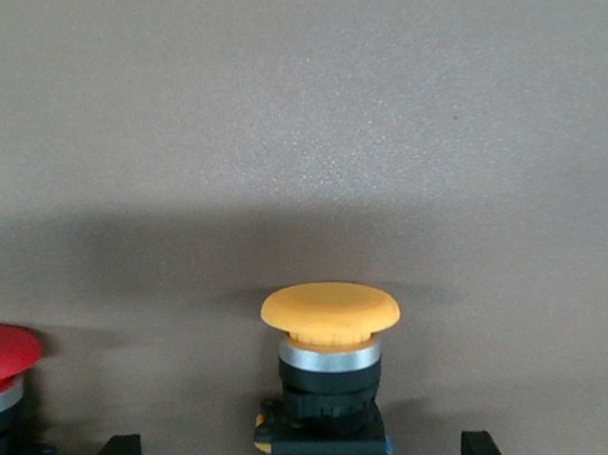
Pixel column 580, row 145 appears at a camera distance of 6.7 in.
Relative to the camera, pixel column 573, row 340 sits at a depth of 6.8 in.
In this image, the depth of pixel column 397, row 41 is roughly 6.6 in.
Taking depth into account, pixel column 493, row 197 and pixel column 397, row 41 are 2.2 in apart.
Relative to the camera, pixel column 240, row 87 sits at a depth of 6.6 in.
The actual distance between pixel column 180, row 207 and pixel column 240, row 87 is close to 1.6 in.
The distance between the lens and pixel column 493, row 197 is 6.7 in.
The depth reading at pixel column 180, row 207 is 6.7 in.
